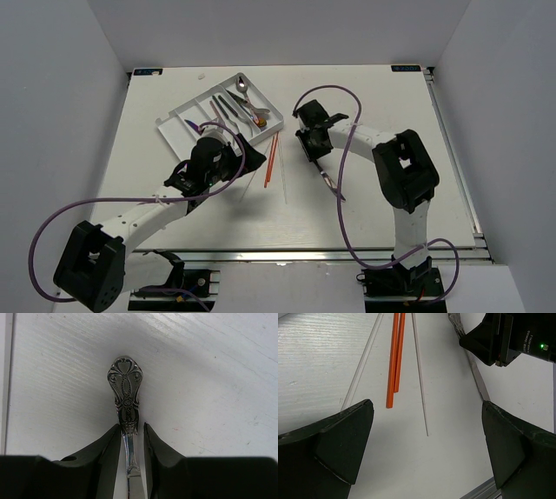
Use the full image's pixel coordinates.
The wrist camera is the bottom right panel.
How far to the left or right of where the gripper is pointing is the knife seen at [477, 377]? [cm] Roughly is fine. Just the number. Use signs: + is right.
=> +9
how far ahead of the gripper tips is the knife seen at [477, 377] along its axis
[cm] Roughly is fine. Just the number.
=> 16
